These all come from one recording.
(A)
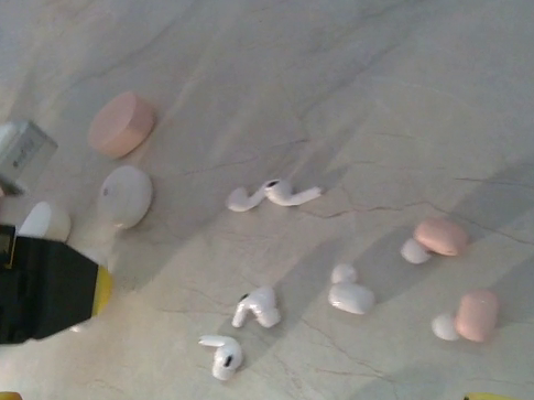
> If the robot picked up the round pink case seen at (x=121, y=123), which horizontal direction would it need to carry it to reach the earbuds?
right
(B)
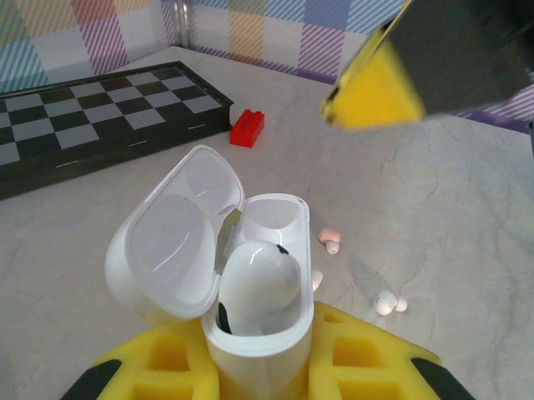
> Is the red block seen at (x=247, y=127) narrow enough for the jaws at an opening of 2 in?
yes
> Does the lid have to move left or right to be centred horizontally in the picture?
right
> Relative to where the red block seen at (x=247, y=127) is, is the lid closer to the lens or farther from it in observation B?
closer
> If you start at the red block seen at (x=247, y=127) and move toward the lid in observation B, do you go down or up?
down
